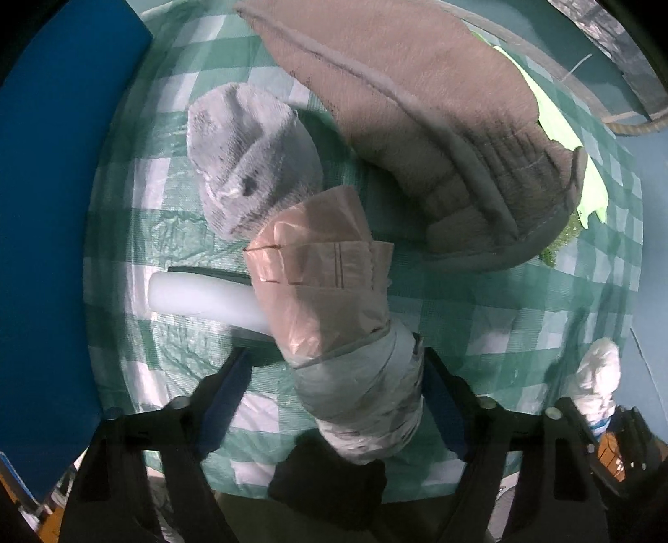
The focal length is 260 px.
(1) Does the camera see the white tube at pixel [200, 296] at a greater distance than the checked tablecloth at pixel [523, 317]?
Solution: no
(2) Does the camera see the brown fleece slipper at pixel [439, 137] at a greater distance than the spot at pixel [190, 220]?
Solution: no
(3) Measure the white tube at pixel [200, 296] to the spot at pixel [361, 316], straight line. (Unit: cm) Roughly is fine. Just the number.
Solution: 7
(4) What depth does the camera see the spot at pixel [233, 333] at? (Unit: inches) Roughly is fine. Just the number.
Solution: 4
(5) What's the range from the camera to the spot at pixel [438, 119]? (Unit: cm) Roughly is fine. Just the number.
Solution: 7
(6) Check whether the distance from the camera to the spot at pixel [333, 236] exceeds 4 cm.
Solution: yes
